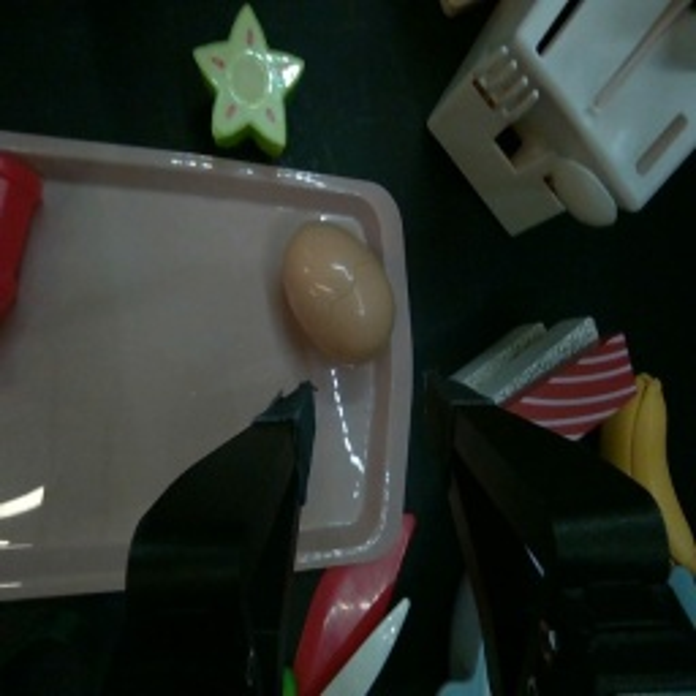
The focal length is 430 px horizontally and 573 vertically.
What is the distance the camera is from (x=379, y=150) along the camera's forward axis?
0.761 feet

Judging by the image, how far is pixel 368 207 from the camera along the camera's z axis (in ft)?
0.72

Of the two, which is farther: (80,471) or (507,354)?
(507,354)

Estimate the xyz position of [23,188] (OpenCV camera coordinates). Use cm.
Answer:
(-12.7, -4.6, 16.4)

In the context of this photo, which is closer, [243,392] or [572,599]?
[572,599]

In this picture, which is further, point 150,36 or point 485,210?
point 485,210

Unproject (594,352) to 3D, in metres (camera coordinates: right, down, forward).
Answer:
(0.110, 0.002, 0.192)

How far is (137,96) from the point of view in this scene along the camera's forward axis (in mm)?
199

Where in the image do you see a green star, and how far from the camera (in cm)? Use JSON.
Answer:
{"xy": [251, 82], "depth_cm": 18.5}

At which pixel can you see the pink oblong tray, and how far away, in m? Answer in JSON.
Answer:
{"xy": [164, 330], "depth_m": 0.194}

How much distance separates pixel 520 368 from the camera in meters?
0.20

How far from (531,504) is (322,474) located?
0.14 metres

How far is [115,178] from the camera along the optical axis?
0.19 m

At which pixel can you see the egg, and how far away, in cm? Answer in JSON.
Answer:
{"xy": [341, 286], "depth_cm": 18.4}

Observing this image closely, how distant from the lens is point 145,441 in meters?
0.19

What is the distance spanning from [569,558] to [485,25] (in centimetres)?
24.8

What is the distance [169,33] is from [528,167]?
181mm

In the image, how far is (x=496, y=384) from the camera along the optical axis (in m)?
0.20

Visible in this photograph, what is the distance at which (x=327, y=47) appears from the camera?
0.748ft

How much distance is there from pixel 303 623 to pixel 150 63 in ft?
0.70
